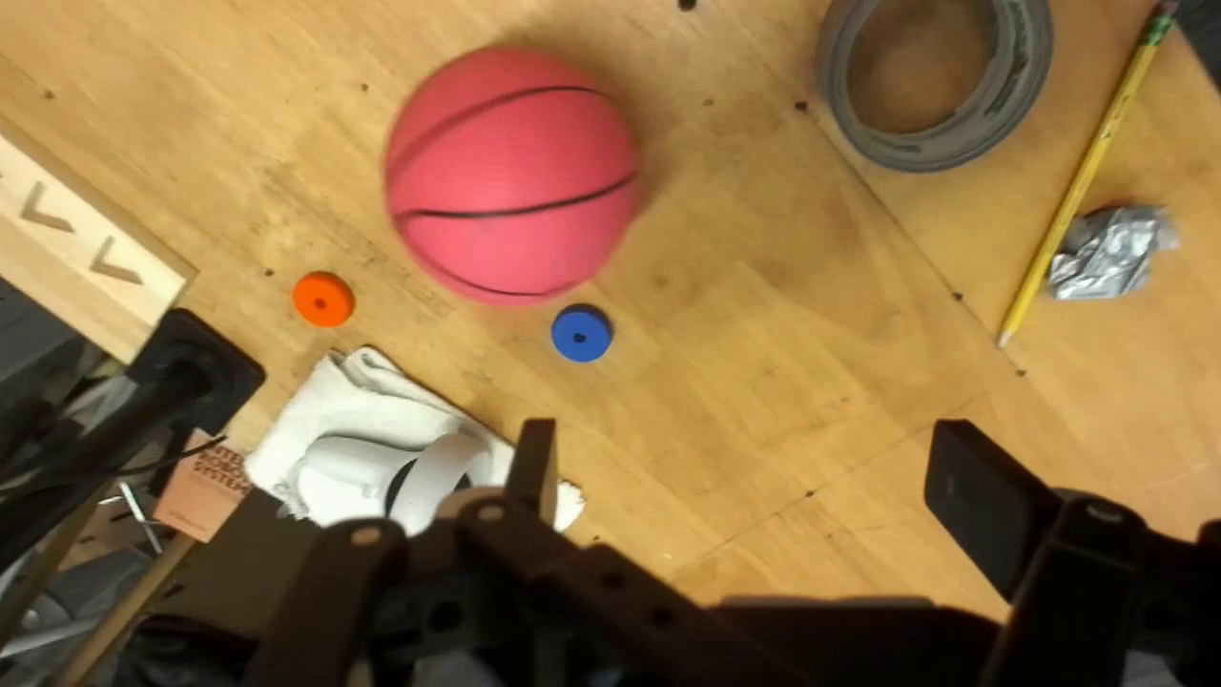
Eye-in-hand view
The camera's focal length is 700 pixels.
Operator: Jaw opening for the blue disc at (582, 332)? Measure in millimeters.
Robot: 38
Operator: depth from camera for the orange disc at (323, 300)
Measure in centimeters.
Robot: 45
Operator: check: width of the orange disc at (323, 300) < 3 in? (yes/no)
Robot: yes
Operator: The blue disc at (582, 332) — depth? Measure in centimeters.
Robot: 43
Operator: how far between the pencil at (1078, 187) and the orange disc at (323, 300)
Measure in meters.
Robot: 0.44
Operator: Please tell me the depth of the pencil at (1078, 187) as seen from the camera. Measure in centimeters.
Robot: 35
